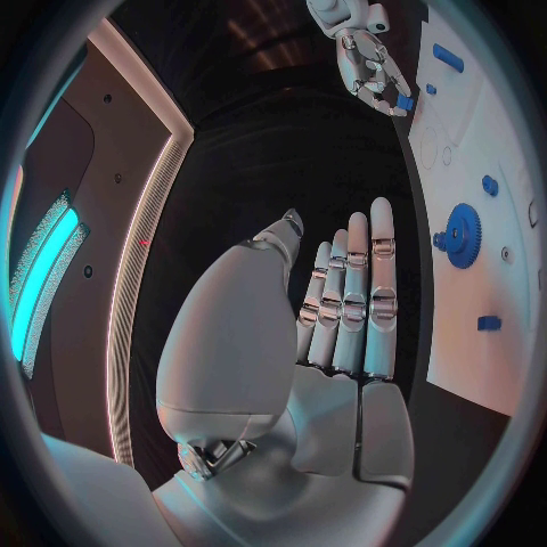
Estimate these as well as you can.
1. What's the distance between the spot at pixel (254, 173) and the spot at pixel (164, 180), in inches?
41.3
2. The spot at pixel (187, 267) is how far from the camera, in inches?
31.6
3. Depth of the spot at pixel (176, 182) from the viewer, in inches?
43.8
